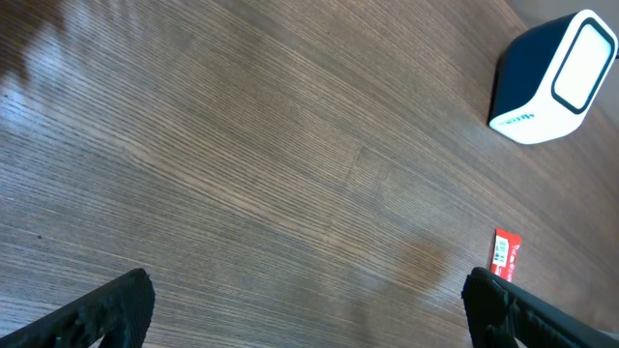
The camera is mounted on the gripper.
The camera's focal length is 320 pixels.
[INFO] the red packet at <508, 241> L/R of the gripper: right
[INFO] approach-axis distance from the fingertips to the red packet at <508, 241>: 9.3 inches
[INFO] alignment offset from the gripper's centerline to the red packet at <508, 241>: right 9.5 inches / down 6.6 inches
